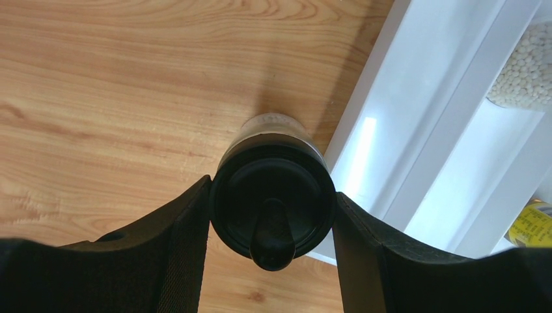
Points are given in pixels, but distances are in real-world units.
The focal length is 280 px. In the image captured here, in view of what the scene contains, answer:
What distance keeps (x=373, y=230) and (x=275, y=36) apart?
7.06 inches

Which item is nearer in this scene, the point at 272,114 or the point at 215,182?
the point at 215,182

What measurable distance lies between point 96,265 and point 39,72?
0.26 metres

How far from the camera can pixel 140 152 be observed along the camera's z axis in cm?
24.5

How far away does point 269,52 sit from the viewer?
224 mm

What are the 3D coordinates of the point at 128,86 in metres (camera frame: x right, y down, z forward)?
(-0.126, -0.060, 0.230)

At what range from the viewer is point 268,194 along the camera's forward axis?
128 millimetres

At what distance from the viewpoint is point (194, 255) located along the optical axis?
0.294 ft

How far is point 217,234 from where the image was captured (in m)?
0.12

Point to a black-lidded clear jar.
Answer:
(273, 195)

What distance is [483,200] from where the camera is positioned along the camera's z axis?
0.25 metres

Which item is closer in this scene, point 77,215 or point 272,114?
point 272,114

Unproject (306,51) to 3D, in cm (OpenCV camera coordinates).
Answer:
(2.0, -8.5, 22.3)

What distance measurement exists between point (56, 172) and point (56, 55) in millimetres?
101

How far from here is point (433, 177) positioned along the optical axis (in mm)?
218

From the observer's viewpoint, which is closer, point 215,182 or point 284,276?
point 215,182

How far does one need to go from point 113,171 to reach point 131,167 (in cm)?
1.7

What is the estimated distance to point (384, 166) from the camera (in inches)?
9.71
